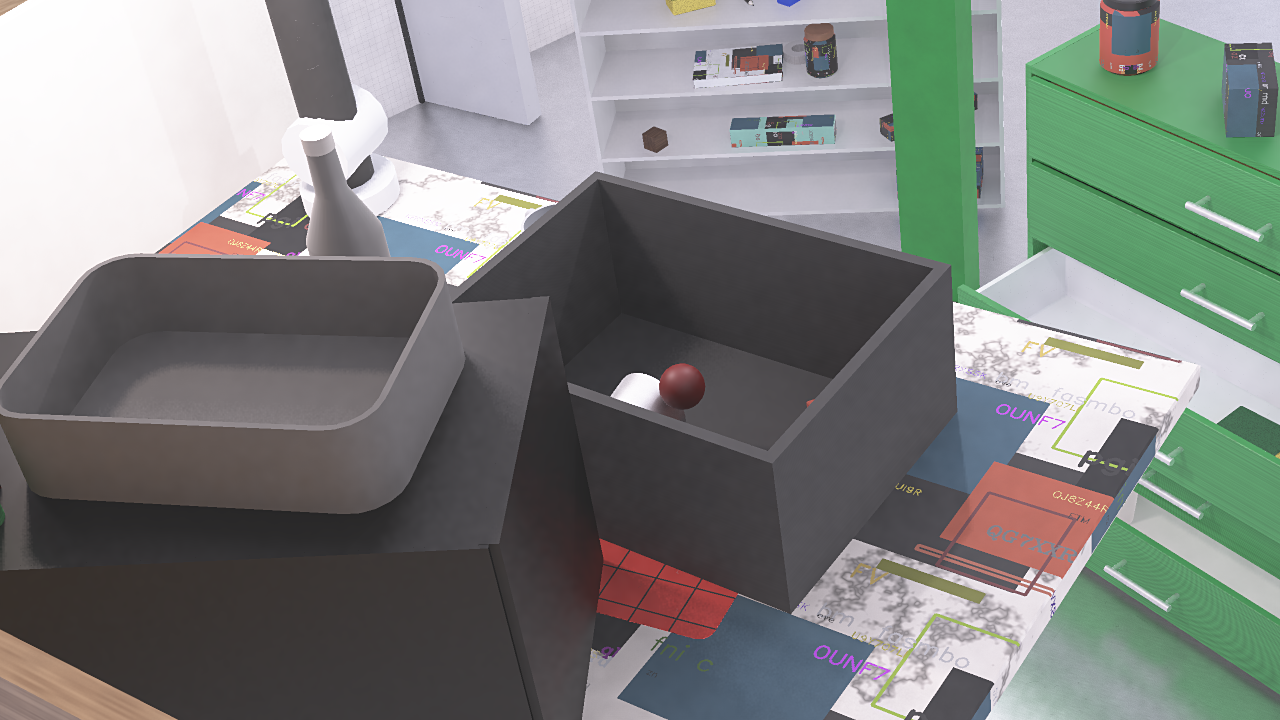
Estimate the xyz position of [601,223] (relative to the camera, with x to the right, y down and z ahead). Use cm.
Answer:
(-3.9, -13.9, 185.2)

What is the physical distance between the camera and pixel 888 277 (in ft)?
5.467

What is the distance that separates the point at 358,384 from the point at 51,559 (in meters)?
0.258

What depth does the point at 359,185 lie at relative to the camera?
2148mm

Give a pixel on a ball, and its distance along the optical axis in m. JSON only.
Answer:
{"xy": [682, 386], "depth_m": 1.663}

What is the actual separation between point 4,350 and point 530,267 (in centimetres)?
50.3

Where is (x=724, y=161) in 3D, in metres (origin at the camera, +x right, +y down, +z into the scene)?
(0.181, -0.425, 3.911)

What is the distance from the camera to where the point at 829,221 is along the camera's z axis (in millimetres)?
3706

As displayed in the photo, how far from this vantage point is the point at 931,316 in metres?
1.623

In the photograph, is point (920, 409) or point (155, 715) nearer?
point (155, 715)

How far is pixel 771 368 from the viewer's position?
1817 mm

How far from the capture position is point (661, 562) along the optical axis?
162.1cm

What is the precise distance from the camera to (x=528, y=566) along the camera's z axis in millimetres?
1323

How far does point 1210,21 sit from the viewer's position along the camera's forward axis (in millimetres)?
4136

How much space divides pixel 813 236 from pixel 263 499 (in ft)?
2.047

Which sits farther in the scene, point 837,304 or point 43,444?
point 837,304

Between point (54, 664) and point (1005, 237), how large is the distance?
2957mm
